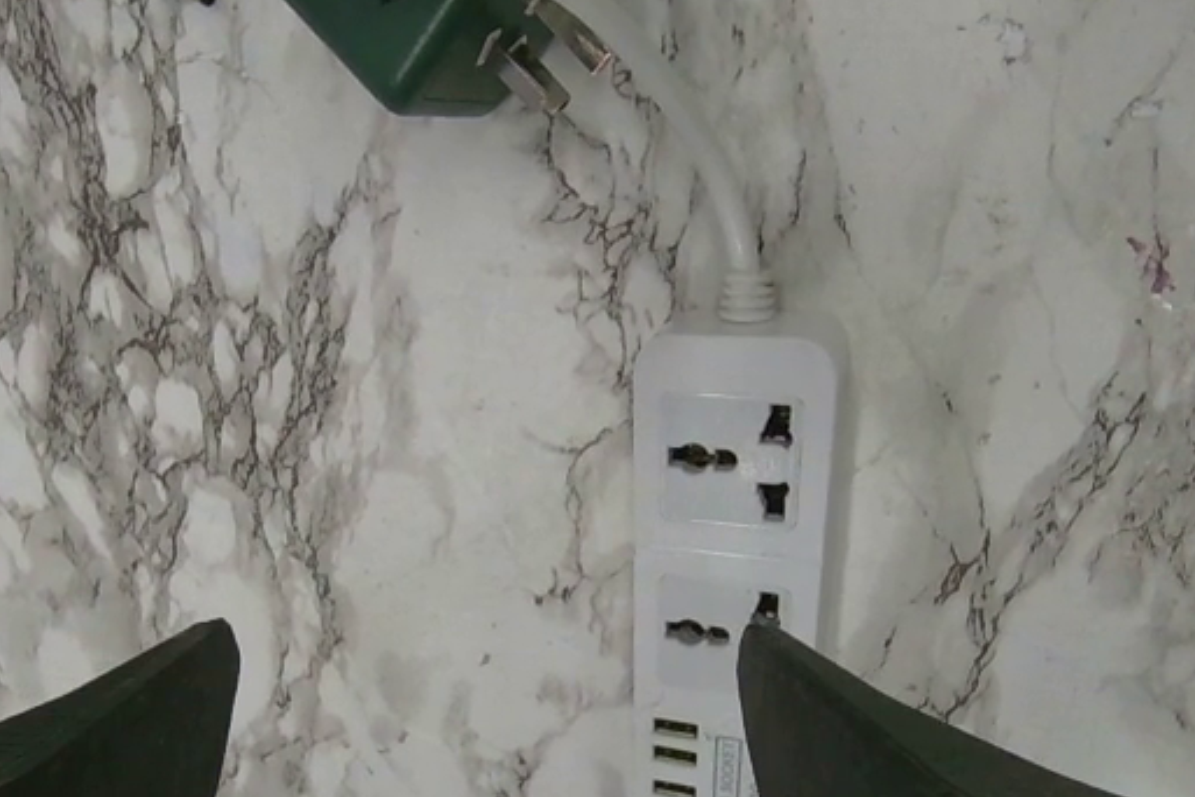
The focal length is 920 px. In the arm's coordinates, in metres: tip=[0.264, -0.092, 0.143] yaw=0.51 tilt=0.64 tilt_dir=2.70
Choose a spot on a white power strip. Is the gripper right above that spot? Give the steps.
White power strip: pixel (739, 427)
Spot straight below the gripper: (653, 476)
Gap right in the picture: about 0.021 m
Gap up in the picture: about 0.015 m
Picture right, in the arm's axes = (cos(yaw), sin(yaw)) = (cos(0.51), sin(0.51)) = (0.873, 0.488)
Picture up, in the arm's axes = (-sin(yaw), cos(yaw)) = (-0.488, 0.873)
Move = gap right * picture right + gap up * picture up = 0.021 * (0.873, 0.488) + 0.015 * (-0.488, 0.873) = (0.011, 0.023) m
New position = tip + move = (0.264, -0.092) + (0.011, 0.023) = (0.275, -0.069) m
Length of the move = sqrt(0.011^2 + 0.023^2) = 0.025 m
Lined up (within 0.02 m)? 0.025 >= 0.02, so no
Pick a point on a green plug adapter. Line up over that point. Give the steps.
Green plug adapter: pixel (439, 36)
Spot straight below the gripper: (653, 476)
Gap right in the picture: about -0.042 m
Gap up in the picture: about 0.099 m
Picture right, in the arm's axes = (cos(yaw), sin(yaw)) = (cos(0.51), sin(0.51)) = (0.873, 0.488)
Picture up, in the arm's axes = (-sin(yaw), cos(yaw)) = (-0.488, 0.873)
Move = gap right * picture right + gap up * picture up = -0.042 * (0.873, 0.488) + 0.099 * (-0.488, 0.873) = (-0.085, 0.066) m
New position = tip + move = (0.264, -0.092) + (-0.085, 0.066) = (0.179, -0.026) m
Length of the move = sqrt((-0.085)^2 + 0.066^2) = 0.108 m
Lined up before moving (within 0.02 m)? 0.108 >= 0.02, so no
